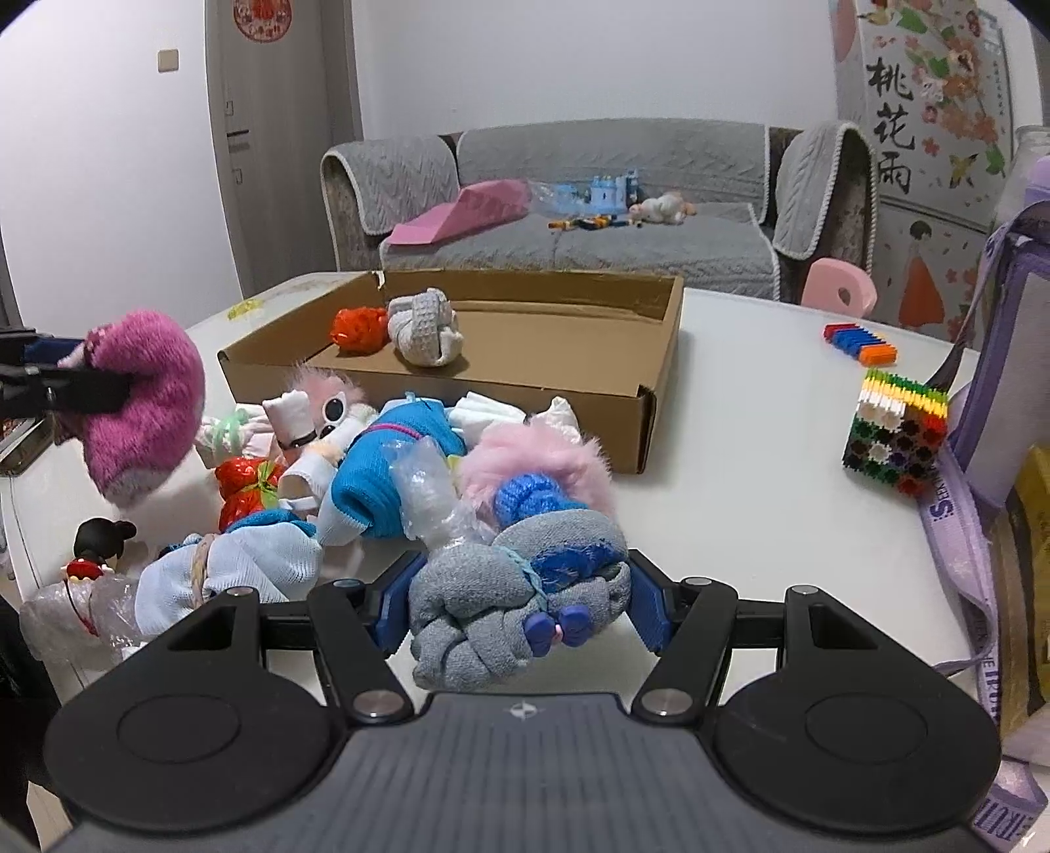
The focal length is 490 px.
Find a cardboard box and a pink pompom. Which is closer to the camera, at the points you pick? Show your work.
Cardboard box: at (588, 338), depth ≈ 39.4 cm
Pink pompom: at (508, 451), depth ≈ 19.3 cm
Compare the depths: 19.3 < 39.4
Answer: pink pompom
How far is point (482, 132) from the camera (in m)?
1.624
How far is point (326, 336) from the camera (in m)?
0.434
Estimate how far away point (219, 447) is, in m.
0.251
